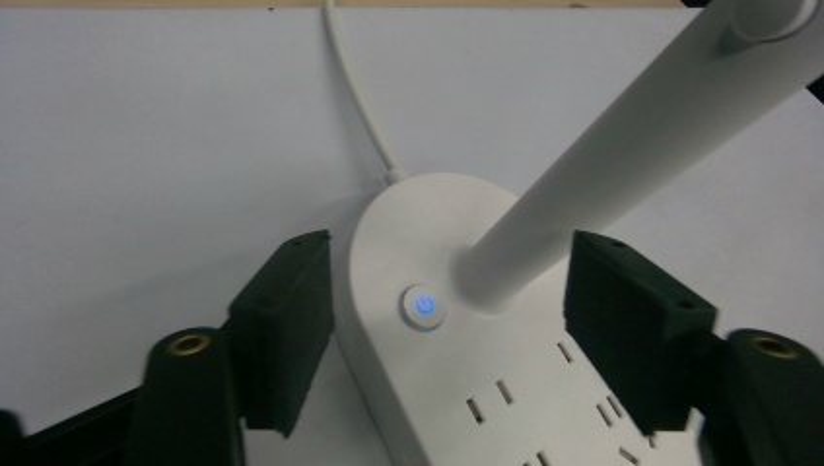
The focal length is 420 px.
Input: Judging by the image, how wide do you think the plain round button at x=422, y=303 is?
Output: 1.5 centimeters
